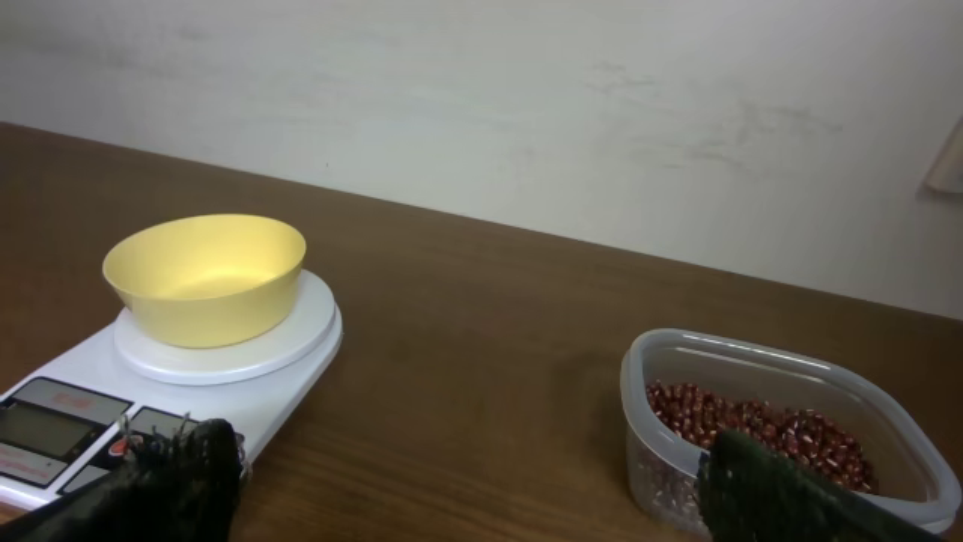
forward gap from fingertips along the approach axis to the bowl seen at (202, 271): 0.26m
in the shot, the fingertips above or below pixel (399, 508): above
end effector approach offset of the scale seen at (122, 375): 0.17m
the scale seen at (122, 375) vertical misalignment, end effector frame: down 0.11m
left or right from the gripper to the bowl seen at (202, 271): left
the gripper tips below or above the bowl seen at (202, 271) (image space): below
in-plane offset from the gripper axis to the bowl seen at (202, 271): left 0.21m and down 0.08m
